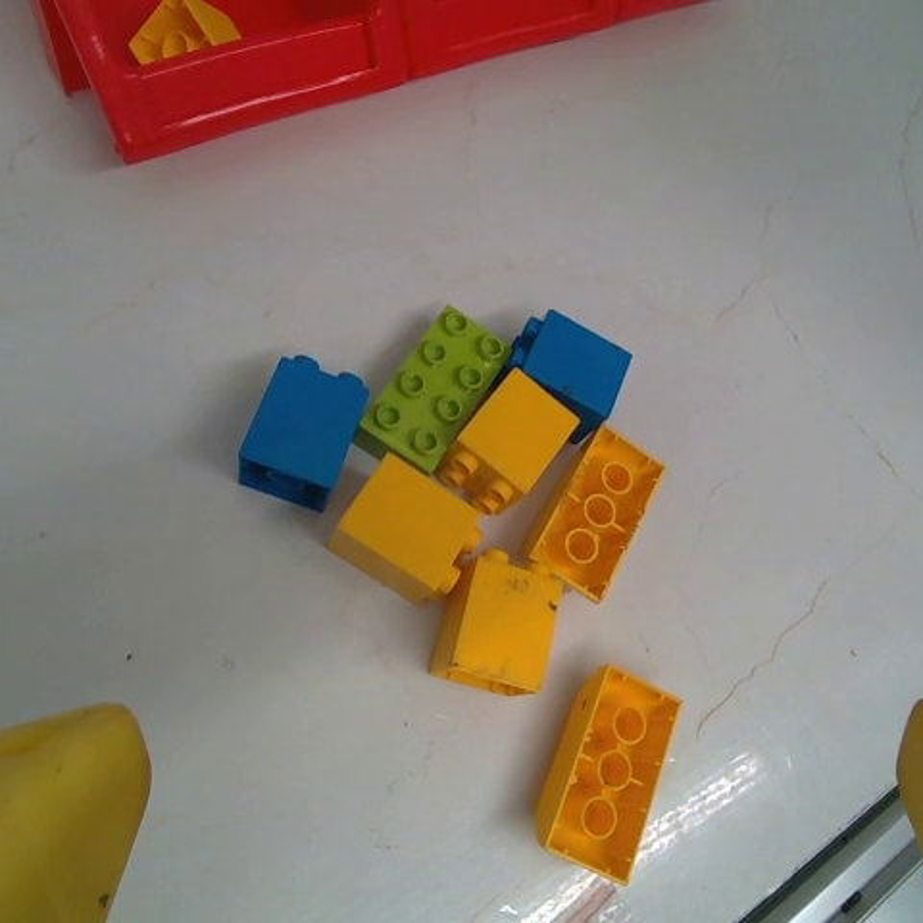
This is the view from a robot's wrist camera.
[request] How far past the fingertips, in the pointing direction, is the green brick seen at (437, 389)? Answer in a sentence.
[reply] Only counting the approach direction, the green brick seen at (437, 389) is forward of the fingertip plane by 19.5 cm.
[request] how much to nudge the hand left or right for the green brick seen at (437, 389)
Answer in a sentence.
[reply] The sideways correction needed to align the end effector with the green brick seen at (437, 389) is 2.9 cm to the left.
[request] How far off is the yellow brick seen at (514, 437) from the hand's fingertips? Answer in a sentence.
[reply] Measured at the fingertips, my distance to the yellow brick seen at (514, 437) is 18.3 cm.
